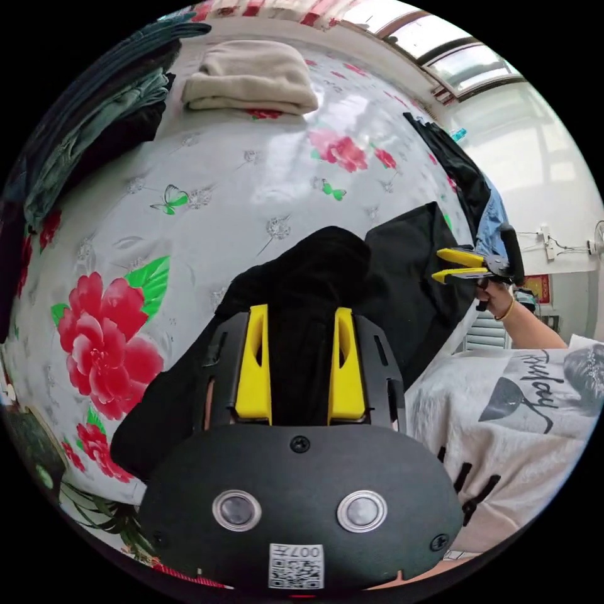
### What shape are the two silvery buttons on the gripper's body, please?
Round

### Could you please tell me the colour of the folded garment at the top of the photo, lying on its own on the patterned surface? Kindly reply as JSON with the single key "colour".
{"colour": "beige"}

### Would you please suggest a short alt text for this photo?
Grippers over clothes on a floral surface

### I'd like the distance from the camera to the spot at 207,182. Use inches.
~7.2 inches

### how far away is point 172,329 from the camera in this shot
Use inches.
~6.6 inches

